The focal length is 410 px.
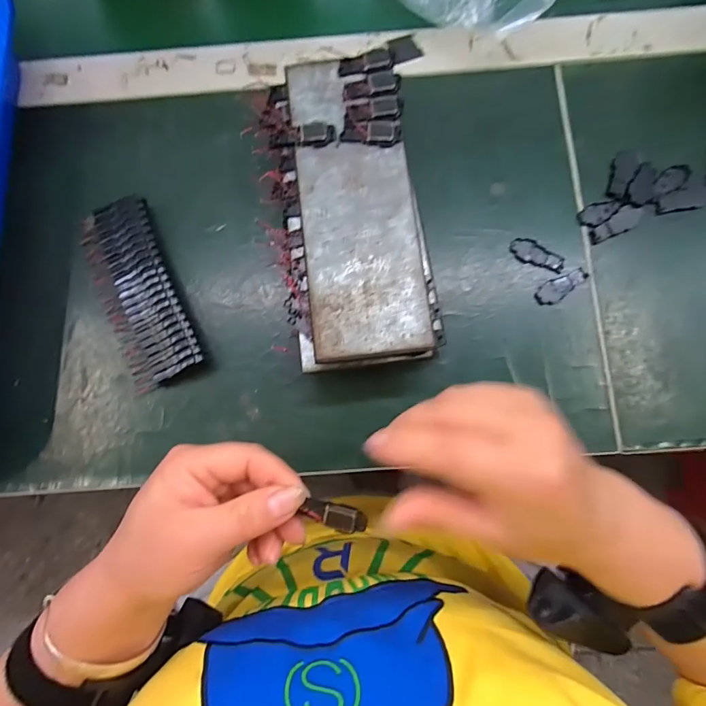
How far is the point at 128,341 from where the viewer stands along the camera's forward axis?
286 mm

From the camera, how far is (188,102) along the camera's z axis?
0.322 m

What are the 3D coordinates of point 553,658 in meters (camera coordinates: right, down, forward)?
(0.109, 0.166, 0.225)

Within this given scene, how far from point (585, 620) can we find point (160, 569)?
0.234 meters

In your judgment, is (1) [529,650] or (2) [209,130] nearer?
(1) [529,650]

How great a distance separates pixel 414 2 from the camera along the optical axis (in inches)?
12.07

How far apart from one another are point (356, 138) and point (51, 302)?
245mm

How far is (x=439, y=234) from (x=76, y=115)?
0.301 metres

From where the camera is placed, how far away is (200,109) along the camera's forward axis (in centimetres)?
32.0

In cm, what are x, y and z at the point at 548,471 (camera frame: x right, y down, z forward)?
(8.1, 4.9, 17.1)

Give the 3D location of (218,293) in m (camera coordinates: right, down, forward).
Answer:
(-0.096, -0.043, 0.295)

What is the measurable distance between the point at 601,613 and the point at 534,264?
0.222 m

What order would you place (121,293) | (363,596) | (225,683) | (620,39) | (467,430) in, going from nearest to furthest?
1. (467,430)
2. (225,683)
3. (363,596)
4. (121,293)
5. (620,39)

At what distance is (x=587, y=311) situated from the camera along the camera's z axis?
0.291m

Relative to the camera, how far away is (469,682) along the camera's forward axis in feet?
0.668

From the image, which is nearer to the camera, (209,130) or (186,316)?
(186,316)

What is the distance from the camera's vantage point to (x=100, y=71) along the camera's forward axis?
1.082ft

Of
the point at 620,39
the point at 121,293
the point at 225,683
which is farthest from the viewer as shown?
the point at 620,39

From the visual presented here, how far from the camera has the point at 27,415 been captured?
0.288 metres

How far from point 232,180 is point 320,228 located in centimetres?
10.6

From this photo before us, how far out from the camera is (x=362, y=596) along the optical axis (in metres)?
0.261

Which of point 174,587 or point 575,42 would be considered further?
point 575,42

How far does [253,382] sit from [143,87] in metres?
0.254
